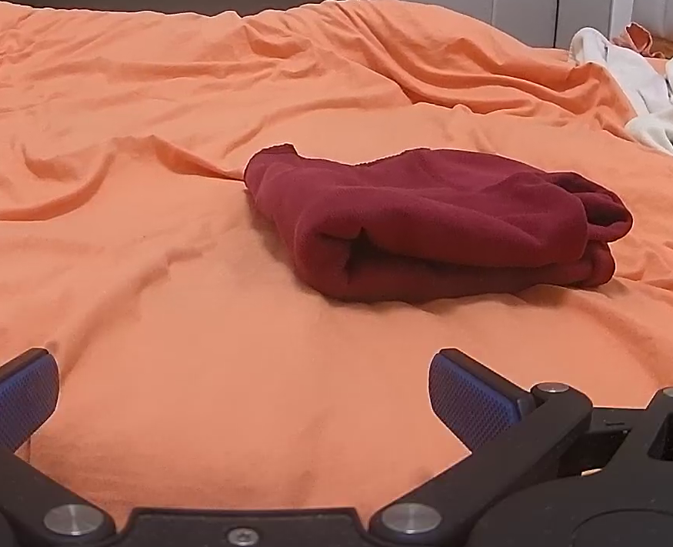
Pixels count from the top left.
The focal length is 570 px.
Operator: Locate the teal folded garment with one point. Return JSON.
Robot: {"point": null}
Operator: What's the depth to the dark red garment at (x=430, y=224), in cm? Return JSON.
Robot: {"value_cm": 28}
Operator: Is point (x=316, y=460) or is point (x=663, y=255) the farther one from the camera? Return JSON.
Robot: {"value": "point (x=663, y=255)"}
